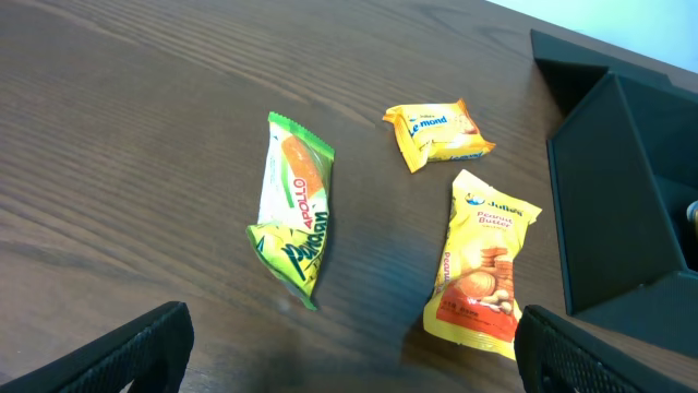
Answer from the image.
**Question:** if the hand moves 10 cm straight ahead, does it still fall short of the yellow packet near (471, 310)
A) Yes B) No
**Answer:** B

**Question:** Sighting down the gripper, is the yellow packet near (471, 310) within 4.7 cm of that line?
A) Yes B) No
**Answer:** B

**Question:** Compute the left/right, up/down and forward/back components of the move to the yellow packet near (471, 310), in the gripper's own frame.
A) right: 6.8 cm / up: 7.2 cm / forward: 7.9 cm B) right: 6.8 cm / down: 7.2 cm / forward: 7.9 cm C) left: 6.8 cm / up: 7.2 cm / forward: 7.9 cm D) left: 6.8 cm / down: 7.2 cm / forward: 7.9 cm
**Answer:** B

